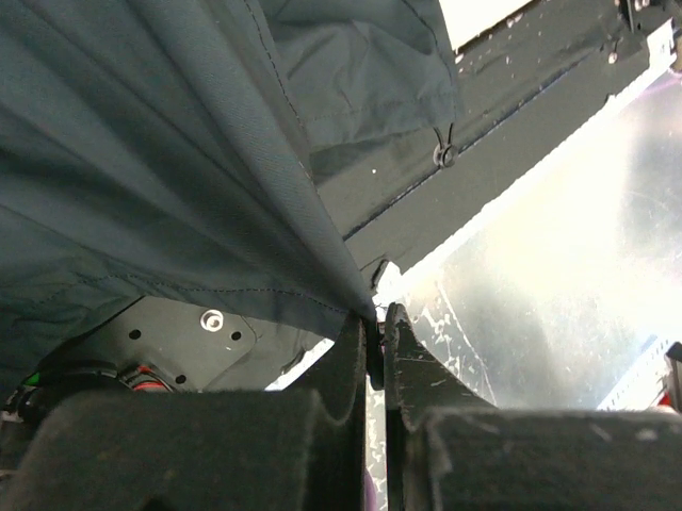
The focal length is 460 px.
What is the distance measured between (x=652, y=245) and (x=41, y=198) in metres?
0.583

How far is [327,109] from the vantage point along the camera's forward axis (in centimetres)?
27.3

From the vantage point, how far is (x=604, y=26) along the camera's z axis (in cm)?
37.8

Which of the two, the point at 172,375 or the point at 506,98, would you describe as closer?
the point at 172,375

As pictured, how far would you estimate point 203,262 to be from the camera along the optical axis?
25.0 cm

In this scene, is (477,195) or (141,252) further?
(477,195)

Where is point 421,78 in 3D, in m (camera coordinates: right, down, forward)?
(0.052, -0.113, 0.290)

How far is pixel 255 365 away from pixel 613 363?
46.2cm

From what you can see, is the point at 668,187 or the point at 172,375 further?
the point at 668,187

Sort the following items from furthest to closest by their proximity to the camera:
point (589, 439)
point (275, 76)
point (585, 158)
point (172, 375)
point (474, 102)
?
point (585, 158) > point (474, 102) > point (172, 375) > point (275, 76) > point (589, 439)

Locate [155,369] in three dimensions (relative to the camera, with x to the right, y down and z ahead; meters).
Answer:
(-0.106, 0.066, 0.274)

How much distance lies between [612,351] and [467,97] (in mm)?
388

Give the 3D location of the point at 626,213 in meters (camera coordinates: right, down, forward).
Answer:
(0.306, -0.045, 0.467)

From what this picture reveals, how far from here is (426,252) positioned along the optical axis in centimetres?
35.1

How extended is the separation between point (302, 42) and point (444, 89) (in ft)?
0.335

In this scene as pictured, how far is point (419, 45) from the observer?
28.5 centimetres

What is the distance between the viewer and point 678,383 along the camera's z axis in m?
0.636

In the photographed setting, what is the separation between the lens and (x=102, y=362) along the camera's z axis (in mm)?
259

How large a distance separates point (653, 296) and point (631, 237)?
0.384 ft

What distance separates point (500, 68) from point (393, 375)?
1.052 feet

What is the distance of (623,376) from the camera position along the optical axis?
563 mm

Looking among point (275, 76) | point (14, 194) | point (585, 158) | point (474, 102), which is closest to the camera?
point (14, 194)

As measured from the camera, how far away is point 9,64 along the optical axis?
205 millimetres
